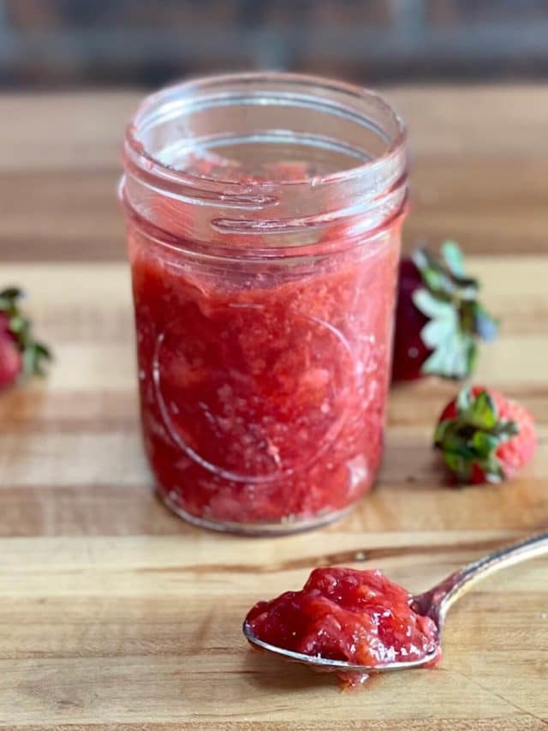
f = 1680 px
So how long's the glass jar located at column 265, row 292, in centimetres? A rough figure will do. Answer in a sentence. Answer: I'd guess 11 cm.
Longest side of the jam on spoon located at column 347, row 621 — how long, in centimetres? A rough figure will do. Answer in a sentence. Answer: That's around 4 cm.
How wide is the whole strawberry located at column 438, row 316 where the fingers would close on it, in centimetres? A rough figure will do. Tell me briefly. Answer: About 4 cm, judging by the image.
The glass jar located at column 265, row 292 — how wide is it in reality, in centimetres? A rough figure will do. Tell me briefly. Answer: 6 cm or so.
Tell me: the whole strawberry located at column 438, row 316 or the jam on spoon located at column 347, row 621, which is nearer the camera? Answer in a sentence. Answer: The jam on spoon is nearer.
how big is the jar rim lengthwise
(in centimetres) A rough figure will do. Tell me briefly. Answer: About 7 cm.
